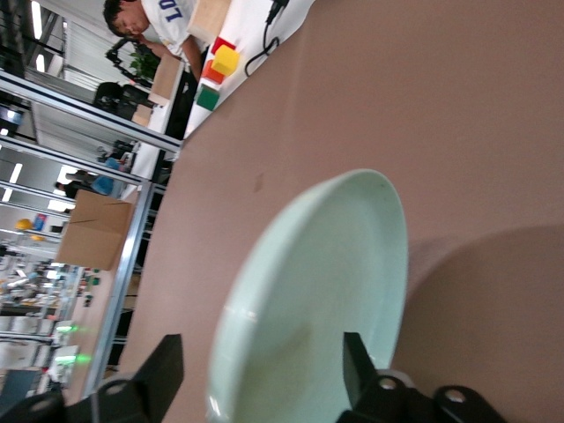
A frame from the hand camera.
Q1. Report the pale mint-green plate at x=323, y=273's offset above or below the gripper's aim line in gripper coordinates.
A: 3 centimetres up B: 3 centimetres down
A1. A: 3 centimetres up

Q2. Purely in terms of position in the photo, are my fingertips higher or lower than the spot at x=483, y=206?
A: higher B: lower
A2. B: lower

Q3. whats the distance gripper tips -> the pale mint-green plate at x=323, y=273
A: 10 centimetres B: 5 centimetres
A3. B: 5 centimetres

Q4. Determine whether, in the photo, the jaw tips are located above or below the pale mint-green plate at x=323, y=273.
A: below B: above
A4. A: below

